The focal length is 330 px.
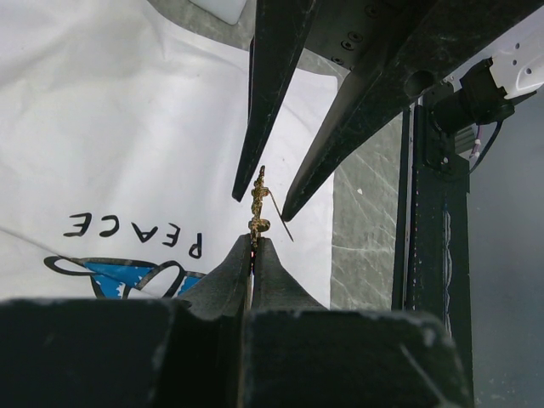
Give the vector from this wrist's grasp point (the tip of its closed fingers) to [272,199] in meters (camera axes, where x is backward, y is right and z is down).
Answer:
(-0.264, 0.008, -0.026)

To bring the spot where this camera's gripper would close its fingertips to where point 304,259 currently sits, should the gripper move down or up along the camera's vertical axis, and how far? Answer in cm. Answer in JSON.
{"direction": "down", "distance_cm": 4.9}

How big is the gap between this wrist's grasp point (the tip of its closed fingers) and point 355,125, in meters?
0.07

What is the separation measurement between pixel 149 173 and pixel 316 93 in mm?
274

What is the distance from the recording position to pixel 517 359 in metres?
0.53

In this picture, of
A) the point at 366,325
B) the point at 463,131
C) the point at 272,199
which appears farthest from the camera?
the point at 463,131

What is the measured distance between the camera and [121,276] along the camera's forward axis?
1.073 feet

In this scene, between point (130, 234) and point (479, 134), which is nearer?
point (130, 234)

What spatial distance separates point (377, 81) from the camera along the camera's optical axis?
10.1 centimetres

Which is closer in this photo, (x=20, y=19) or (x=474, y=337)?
(x=20, y=19)

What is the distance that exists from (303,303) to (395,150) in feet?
1.68

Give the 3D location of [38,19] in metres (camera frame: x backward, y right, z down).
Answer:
(-0.348, -0.245, -0.197)

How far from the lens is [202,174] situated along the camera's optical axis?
38.9cm

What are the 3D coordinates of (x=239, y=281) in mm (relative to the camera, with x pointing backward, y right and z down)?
(-94, -9, 21)

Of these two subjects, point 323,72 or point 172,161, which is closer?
point 172,161

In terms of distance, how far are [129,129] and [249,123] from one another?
11.45 inches

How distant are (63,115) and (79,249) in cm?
14.2

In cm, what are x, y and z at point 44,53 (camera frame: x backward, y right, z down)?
(-35.1, -24.1, -16.3)

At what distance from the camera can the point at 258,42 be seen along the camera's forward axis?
0.336 feet

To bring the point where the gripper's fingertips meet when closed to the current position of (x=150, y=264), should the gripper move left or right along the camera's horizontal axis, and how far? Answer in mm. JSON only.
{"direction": "left", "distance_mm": 118}

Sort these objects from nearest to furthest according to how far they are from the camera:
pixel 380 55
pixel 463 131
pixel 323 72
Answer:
1. pixel 380 55
2. pixel 323 72
3. pixel 463 131

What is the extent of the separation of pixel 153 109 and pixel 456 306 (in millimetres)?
511

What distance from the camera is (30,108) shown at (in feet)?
1.09

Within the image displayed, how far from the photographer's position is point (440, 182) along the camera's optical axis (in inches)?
21.97

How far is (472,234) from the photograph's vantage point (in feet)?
1.84

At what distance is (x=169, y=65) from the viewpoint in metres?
0.41

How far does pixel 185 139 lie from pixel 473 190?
1.675ft
